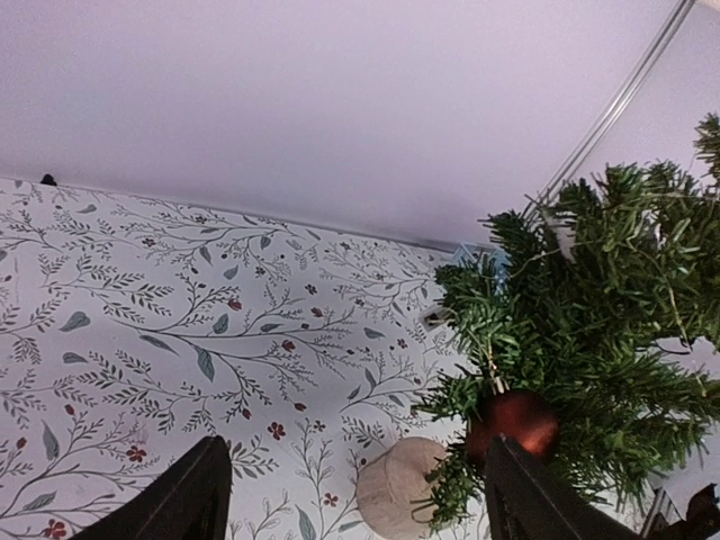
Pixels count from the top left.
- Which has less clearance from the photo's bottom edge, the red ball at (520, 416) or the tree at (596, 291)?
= the red ball
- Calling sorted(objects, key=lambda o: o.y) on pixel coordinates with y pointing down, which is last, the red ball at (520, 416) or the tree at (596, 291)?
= the red ball
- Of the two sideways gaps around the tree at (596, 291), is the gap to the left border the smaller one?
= no
